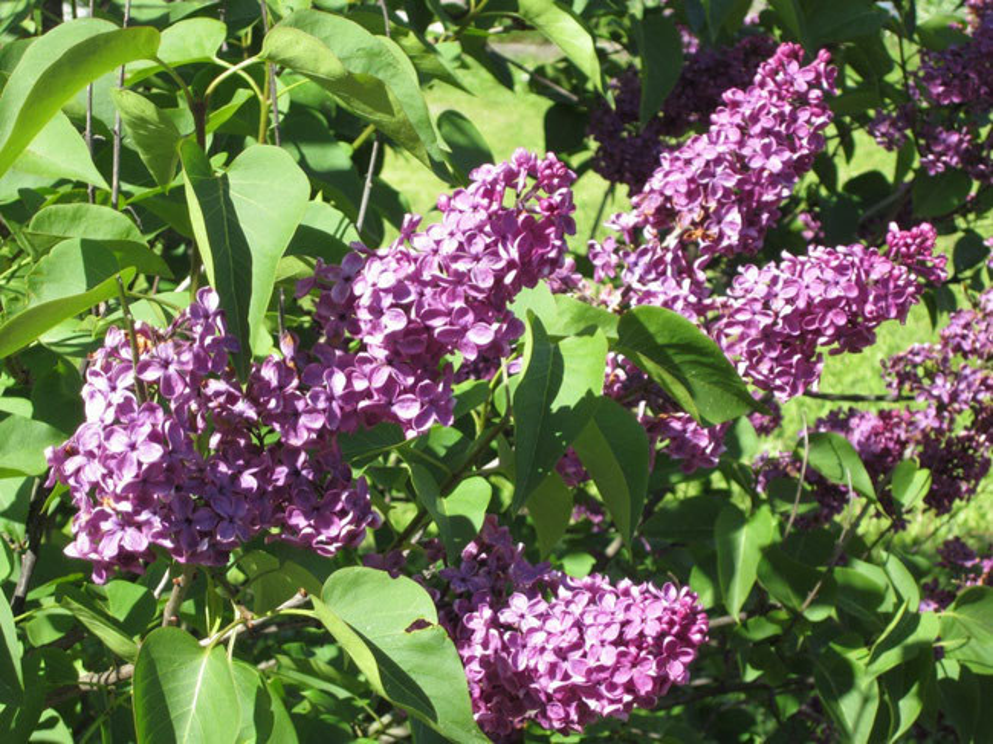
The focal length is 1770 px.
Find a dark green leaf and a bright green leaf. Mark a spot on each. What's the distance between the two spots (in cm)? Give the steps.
Dark green leaf: pixel (553, 401), depth ≈ 66.6 cm
Bright green leaf: pixel (245, 226), depth ≈ 62.3 cm
Gap across the image ≈ 12.6 cm
Depth gap = 66.6 - 62.3 = 4.3 cm
Distance = √(gap across the image² + depth gap²) = √(12.6² + 4.3²) = 13.3 cm
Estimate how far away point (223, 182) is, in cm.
64.0
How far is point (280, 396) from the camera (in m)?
0.64
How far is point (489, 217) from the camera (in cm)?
66.9
